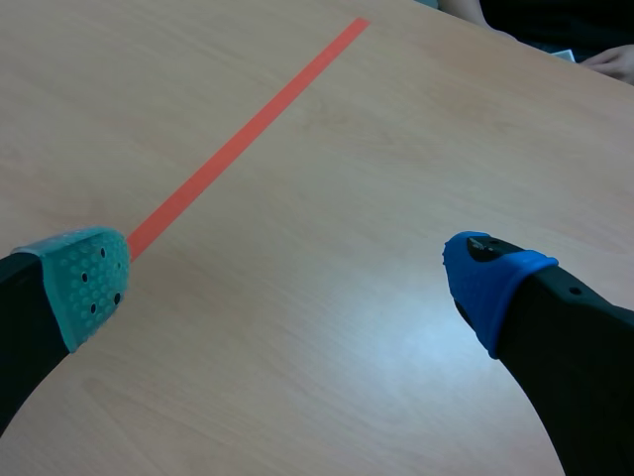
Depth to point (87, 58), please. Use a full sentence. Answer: The image puts point (87, 58) at a depth of 43.7 cm.
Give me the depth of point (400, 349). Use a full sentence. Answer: The range from the camera to point (400, 349) is 29.9 cm.
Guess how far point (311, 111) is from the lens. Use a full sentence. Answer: Point (311, 111) appears at a camera distance of 42.6 cm.
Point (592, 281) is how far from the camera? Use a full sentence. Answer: Point (592, 281) sits 34.9 cm from the camera.
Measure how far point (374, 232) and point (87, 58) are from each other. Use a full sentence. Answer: The direct distance between point (374, 232) and point (87, 58) works out to 38.4 cm.
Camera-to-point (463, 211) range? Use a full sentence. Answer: Point (463, 211) appears at a camera distance of 37.5 cm.
